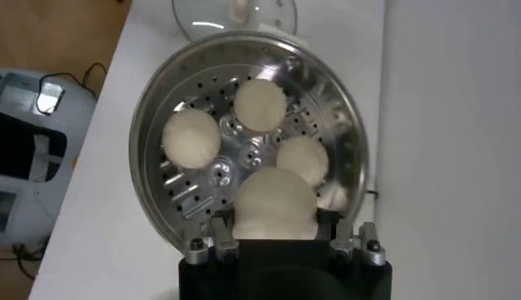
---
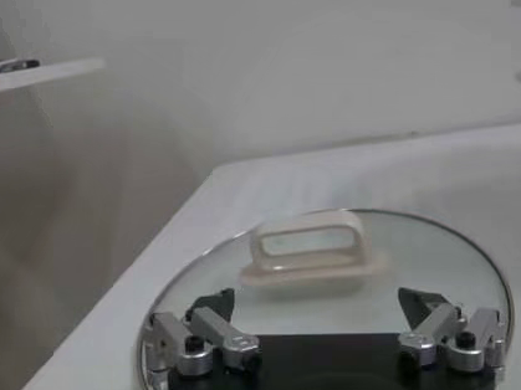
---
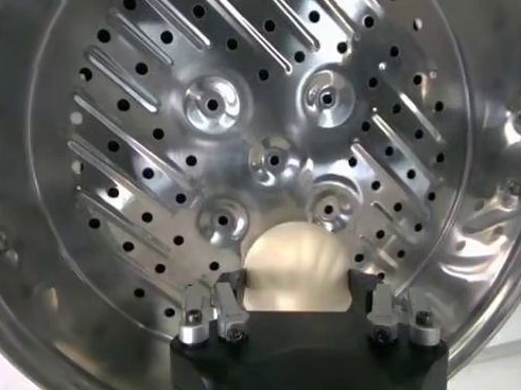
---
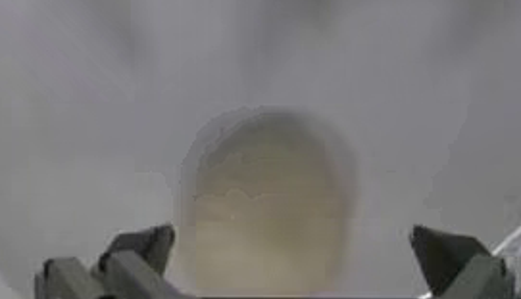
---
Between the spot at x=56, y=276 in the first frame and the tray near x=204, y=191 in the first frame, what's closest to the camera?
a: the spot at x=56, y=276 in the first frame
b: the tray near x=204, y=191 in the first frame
b

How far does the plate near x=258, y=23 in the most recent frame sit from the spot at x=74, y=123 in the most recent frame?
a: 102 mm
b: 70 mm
a

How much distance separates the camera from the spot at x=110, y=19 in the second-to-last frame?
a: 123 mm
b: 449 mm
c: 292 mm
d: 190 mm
d

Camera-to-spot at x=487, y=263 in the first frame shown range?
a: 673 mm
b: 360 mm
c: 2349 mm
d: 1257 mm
b

